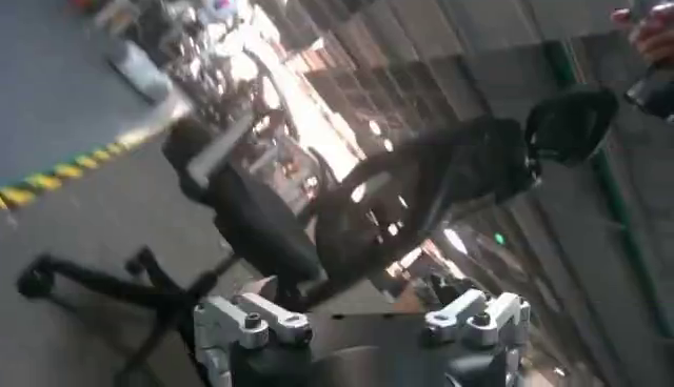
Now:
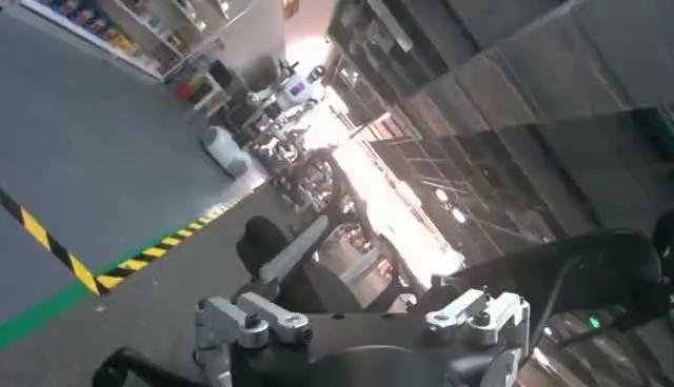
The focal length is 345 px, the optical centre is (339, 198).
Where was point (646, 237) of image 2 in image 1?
[518, 124]
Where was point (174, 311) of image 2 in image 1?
[99, 229]
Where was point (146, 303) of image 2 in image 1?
[66, 220]
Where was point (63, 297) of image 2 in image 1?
out of view
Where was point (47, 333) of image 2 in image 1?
out of view
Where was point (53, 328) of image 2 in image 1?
out of view
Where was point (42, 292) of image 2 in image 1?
out of view
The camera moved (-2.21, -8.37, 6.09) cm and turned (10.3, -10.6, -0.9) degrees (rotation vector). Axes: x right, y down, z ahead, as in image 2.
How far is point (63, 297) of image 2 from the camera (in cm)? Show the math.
Match in image 1: out of view, so can't triangulate
Depth ~ 85.8 cm
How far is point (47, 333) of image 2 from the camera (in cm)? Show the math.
Match in image 1: out of view, so can't triangulate
Depth ~ 75.2 cm
